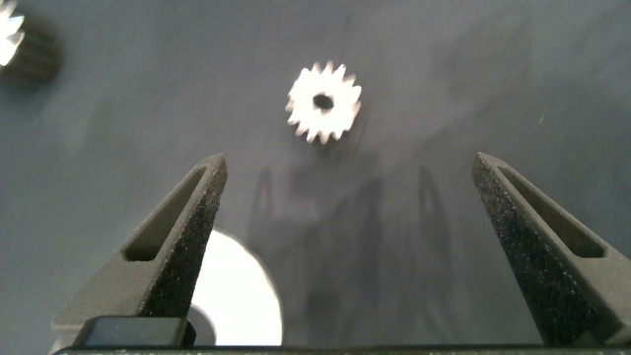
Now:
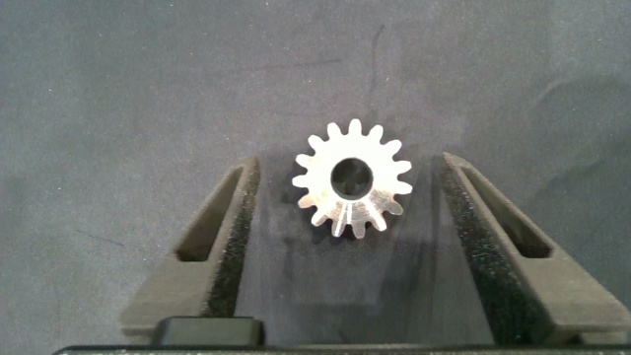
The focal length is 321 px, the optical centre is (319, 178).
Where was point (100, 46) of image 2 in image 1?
[163, 20]
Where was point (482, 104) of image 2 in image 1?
[413, 68]
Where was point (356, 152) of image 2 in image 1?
[325, 86]
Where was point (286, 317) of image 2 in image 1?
[278, 205]
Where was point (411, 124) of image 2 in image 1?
[366, 80]
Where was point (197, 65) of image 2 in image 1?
[228, 35]
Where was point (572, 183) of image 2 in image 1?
[468, 122]
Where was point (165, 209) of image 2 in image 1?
[201, 130]
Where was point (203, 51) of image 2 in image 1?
[232, 26]
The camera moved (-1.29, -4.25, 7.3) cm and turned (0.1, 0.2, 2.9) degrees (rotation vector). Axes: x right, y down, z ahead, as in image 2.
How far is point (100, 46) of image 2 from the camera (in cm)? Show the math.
Same point in image 1: (163, 20)
Lens distortion: small
Corrected for the turn = (163, 20) rotated by (-0.1, -0.2, -2.9) degrees = (154, 29)
Disparity in x = 154 - 100 = 54 px
Pixels from centre = 154 - 319 = -165 px
Depth = (focal length * move right - pixels from centre * move ahead) / disparity = (321 * (-1.29) - (-165) * 7.3) / 54 = (-414.09 - (-1204.5)) / 54 = 790.41 / 54 = 14.6 cm
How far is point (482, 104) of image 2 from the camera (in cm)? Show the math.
Same point in image 1: (413, 68)
Lens distortion: small
Corrected for the turn = (413, 68) rotated by (-0.1, -0.2, -2.9) degrees = (406, 64)
Disparity in x = 406 - 482 = -76 px
Pixels from centre = 406 - 319 = 87 px
Depth = (focal length * move right - pixels from centre * move ahead) / disparity = (321 * (-1.29) - 87 * 7.3) / (-76) = (-414.09 - 635.1) / (-76) = -1049.19 / (-76) = 13.8 cm
